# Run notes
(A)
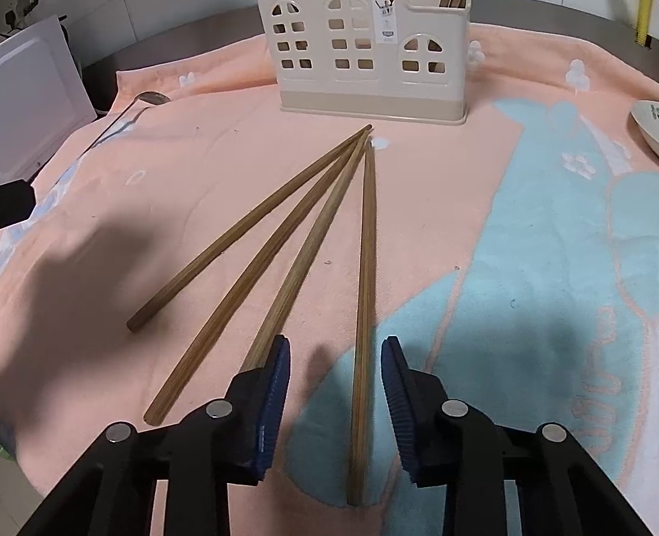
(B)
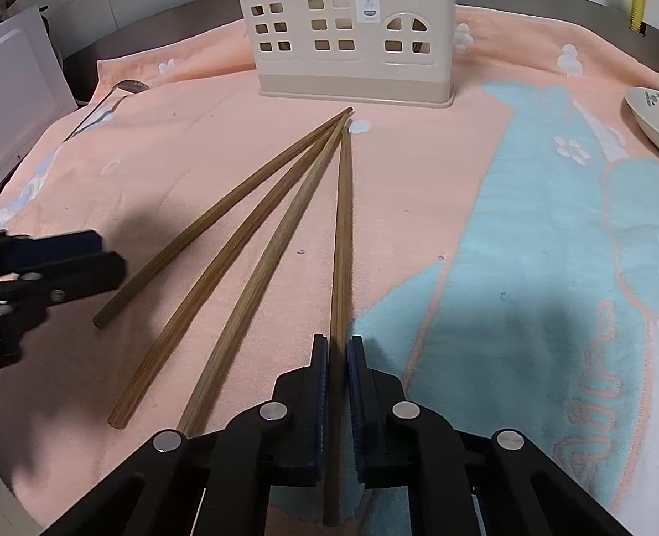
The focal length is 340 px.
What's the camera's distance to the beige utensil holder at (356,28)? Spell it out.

Two hundred twenty-two millimetres.

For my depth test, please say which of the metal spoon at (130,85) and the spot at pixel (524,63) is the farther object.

The metal spoon at (130,85).

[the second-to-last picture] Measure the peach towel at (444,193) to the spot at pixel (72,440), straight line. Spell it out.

Two hundred sixty-seven millimetres.

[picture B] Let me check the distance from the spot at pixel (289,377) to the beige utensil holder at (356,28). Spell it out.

Two hundred fifty-seven millimetres.

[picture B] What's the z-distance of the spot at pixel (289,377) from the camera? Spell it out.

Ninety-seven millimetres.

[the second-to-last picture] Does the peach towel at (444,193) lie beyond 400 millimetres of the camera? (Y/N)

N.

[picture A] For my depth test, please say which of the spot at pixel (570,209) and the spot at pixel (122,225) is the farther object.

The spot at pixel (122,225).

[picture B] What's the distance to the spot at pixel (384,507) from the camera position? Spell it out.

Ninety-three millimetres.

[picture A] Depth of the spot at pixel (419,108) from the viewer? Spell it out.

Two hundred seventy millimetres.

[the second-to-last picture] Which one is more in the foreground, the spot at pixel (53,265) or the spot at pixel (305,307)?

The spot at pixel (305,307).

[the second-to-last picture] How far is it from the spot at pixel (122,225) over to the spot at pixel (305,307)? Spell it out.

One hundred eighty-one millimetres.

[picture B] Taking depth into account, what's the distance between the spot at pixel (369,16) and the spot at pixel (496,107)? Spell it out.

One hundred thirty-five millimetres.

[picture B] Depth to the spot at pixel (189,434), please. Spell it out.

One hundred thirteen millimetres.

